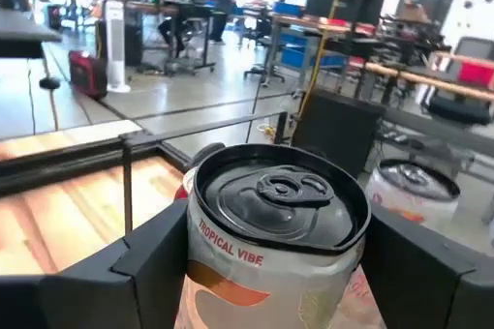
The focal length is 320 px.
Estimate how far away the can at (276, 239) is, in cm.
8.6
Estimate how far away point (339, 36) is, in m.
2.626
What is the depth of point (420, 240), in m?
0.072
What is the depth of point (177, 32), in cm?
462.7
